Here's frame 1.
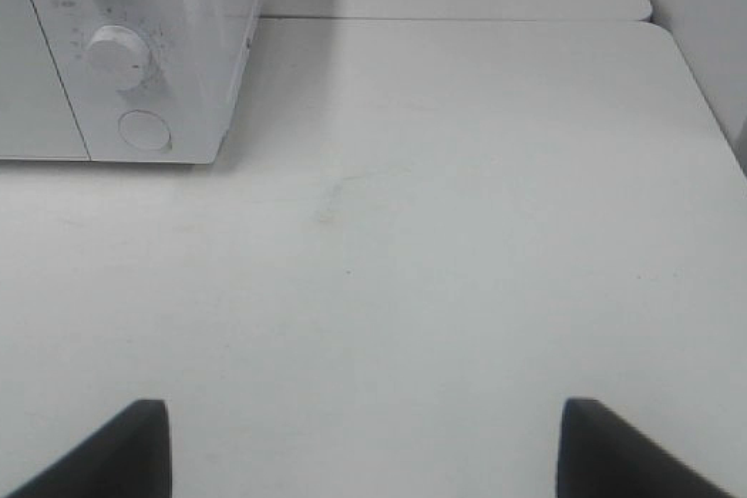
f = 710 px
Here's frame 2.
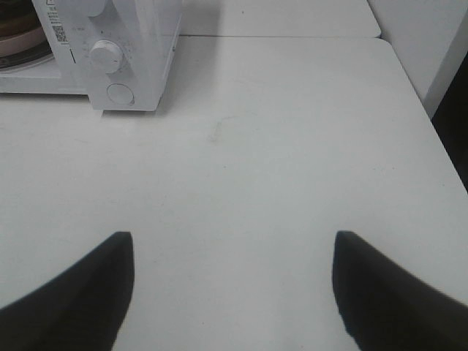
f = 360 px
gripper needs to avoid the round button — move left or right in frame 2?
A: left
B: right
B
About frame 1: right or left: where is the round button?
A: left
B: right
A
